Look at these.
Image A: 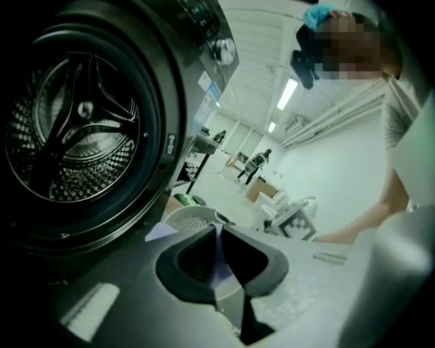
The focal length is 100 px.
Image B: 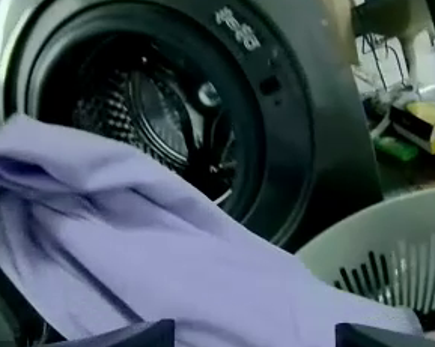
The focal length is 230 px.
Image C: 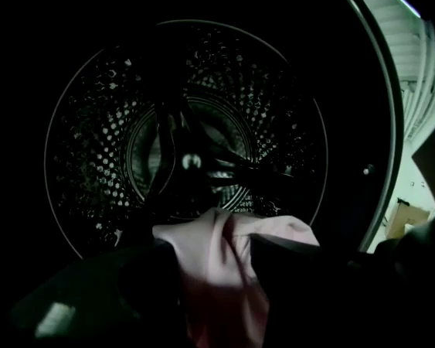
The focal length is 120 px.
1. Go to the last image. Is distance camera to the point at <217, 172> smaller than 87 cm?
Yes
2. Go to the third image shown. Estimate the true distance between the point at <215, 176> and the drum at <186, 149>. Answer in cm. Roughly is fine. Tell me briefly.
It's about 16 cm.
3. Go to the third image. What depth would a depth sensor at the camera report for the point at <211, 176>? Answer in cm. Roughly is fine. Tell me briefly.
48 cm or so.
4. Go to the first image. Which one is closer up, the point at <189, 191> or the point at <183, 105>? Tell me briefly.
The point at <183, 105> is closer to the camera.
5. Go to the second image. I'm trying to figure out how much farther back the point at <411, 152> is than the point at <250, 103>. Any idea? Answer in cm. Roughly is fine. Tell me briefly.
Depth difference is 36 cm.
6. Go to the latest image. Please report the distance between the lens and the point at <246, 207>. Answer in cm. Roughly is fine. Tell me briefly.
It's roughly 46 cm from the lens.
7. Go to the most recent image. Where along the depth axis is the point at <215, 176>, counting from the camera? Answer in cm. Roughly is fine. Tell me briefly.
Close to 48 cm.
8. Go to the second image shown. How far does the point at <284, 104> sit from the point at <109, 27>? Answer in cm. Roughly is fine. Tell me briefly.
Close to 22 cm.
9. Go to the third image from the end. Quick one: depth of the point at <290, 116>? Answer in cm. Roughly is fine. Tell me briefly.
Roughly 246 cm from the viewpoint.
